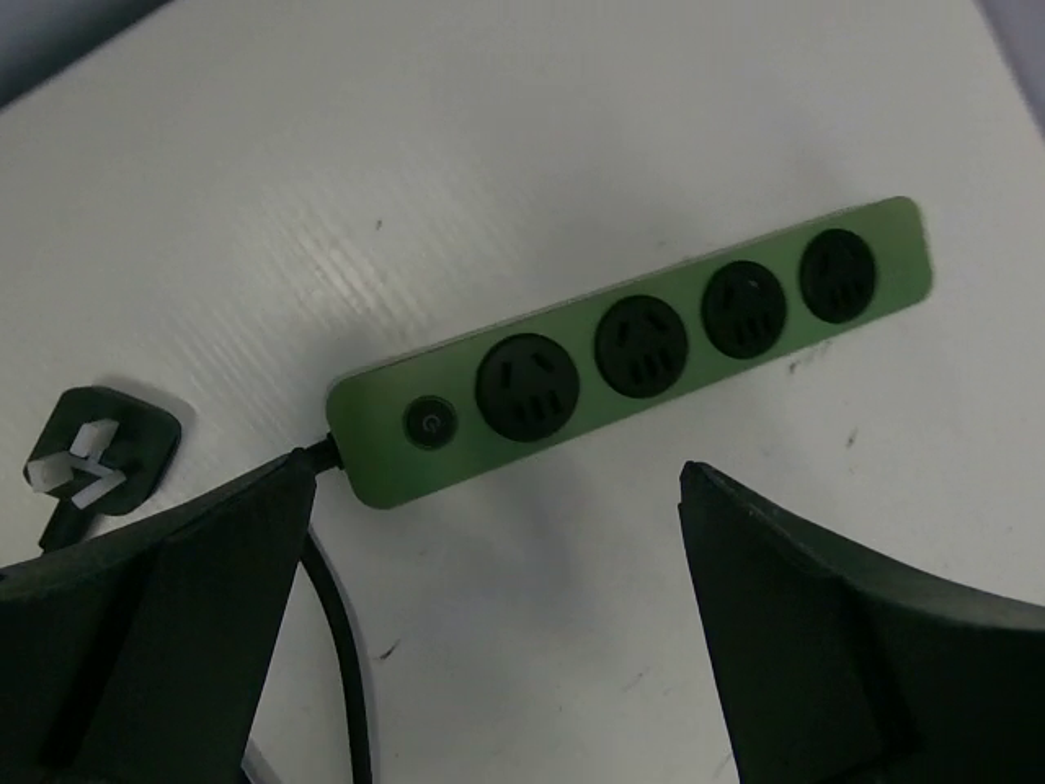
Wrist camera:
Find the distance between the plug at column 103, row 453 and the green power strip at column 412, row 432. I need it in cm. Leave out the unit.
9.8
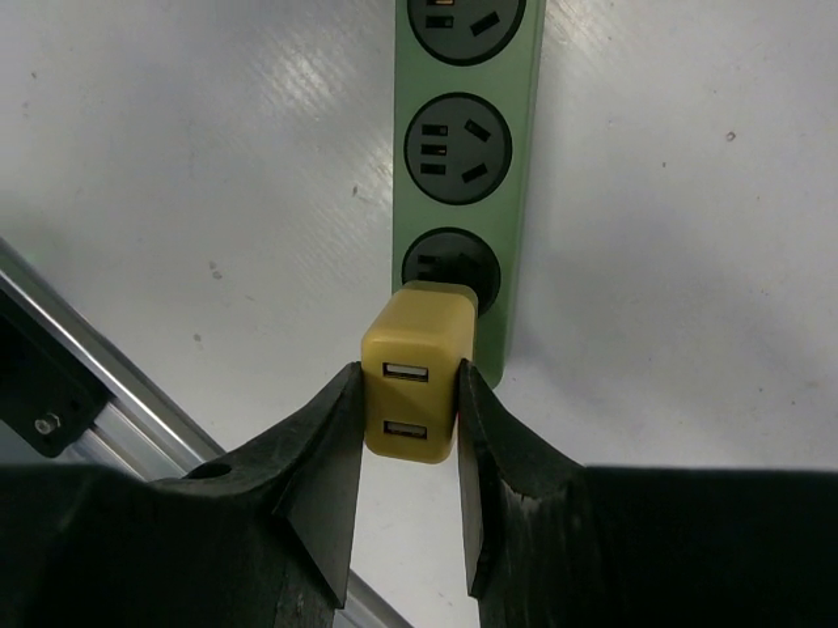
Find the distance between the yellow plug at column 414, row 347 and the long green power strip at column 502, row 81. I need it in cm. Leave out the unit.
9.1
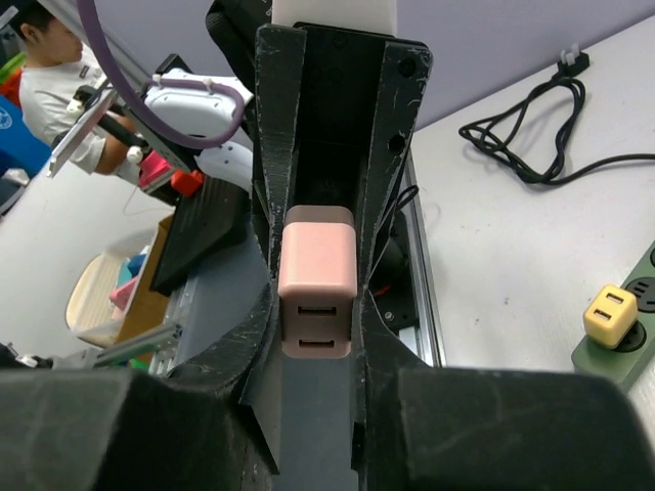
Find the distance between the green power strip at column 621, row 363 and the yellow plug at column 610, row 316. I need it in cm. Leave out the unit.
5.5
